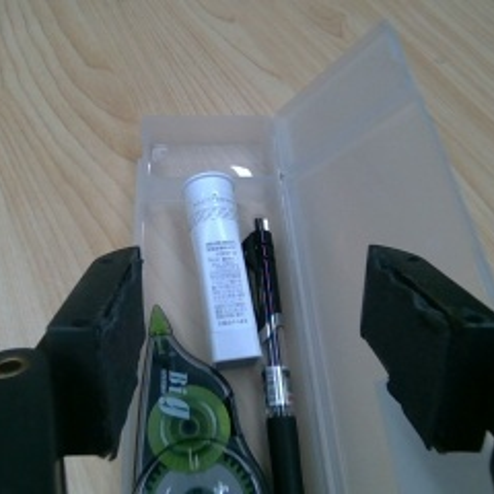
width of the small white tube? I need it in centimetres. Number only.
Answer: 1.9
How much distance separates the camera from the small white tube? I need it in centimetres. Number only.
Answer: 21.1
What is the depth value of the black pen? I need it in centimetres. Number only.
Answer: 21.0
